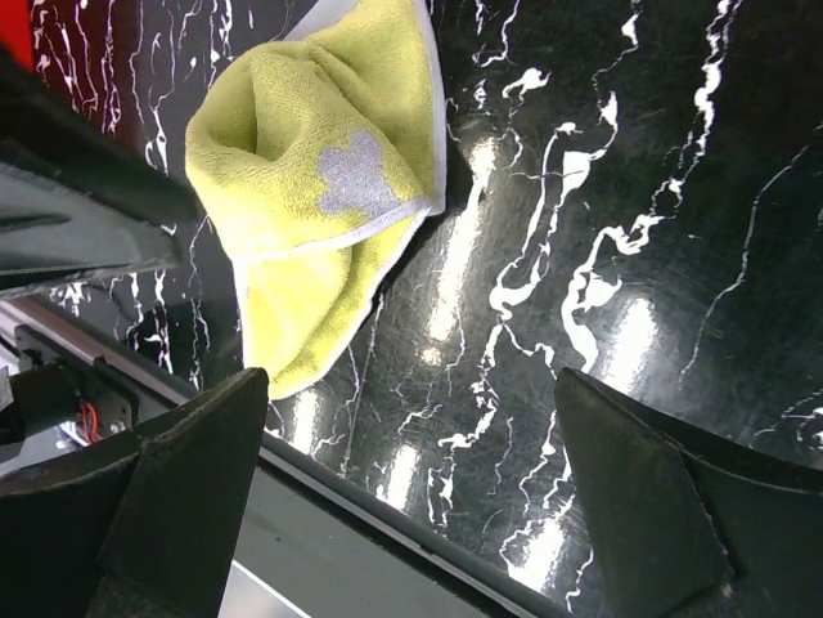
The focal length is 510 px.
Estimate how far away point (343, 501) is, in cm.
38.7
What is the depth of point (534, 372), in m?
0.283
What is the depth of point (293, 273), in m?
0.295
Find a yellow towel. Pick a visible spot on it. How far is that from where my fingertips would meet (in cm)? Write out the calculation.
Where the fingertips would meet: at (410, 380), depth: about 14.9 cm
Yellow towel: at (315, 142), depth: about 22.9 cm
Ahead = object depth - fingertip depth = 22.9 - 14.9 = 8.0 cm
Right of the fingertips: about -4.4 cm
Down from the fingertips: about -9.8 cm
Distance = sqrt(ahead^2 + right^2 + down^2) = sqrt(8.0^2 + (-4.4)^2 + (-9.8)^2) = 13.4 cm
